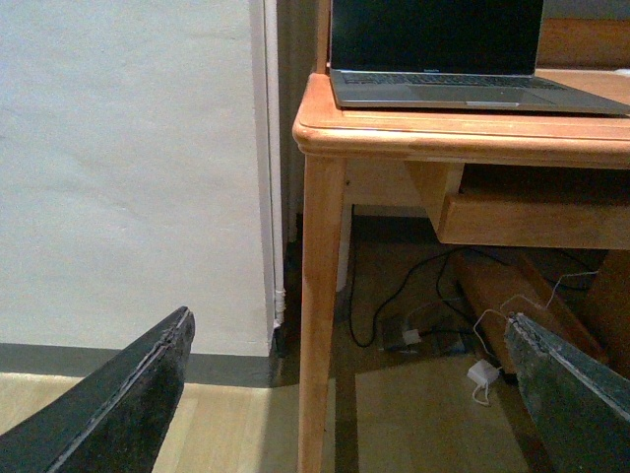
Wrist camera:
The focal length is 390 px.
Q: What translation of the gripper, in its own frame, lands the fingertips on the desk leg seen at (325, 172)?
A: 0.2cm to the right, 5.7cm down and 27.0cm forward
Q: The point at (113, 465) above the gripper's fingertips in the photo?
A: no
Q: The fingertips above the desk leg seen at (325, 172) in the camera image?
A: no
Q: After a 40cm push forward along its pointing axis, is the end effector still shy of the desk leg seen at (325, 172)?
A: no
